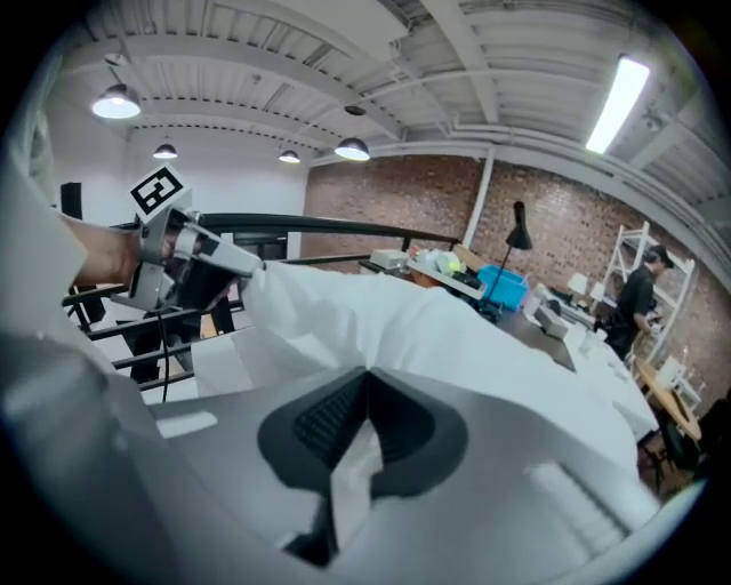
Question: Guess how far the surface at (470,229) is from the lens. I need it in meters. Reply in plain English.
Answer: Roughly 2.30m.

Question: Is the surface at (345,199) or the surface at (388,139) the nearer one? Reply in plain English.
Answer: The surface at (388,139) sits closer.

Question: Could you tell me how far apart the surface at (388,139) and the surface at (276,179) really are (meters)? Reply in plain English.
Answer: They're about 3.72m apart.

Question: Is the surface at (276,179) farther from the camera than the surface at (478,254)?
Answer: Yep

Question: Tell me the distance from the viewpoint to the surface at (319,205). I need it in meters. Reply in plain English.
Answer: That's 5.15m.

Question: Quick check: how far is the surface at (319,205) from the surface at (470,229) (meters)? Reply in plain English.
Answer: ~4.54m

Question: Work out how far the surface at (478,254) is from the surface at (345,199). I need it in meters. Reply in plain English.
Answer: Just about 3.47m.

